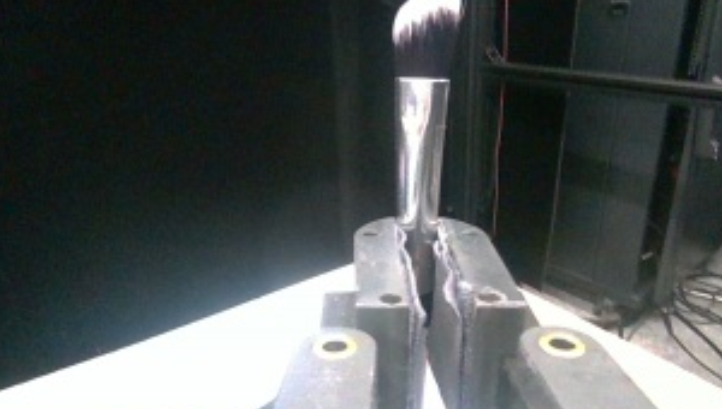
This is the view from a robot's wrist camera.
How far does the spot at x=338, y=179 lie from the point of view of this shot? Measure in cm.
137.9 cm
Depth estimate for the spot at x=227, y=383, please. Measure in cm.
37.3 cm
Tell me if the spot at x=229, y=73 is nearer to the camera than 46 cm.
No
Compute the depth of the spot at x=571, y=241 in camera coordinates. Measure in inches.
60.2 in
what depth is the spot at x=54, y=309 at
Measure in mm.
1031 mm
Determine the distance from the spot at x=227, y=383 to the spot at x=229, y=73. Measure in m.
0.881 m
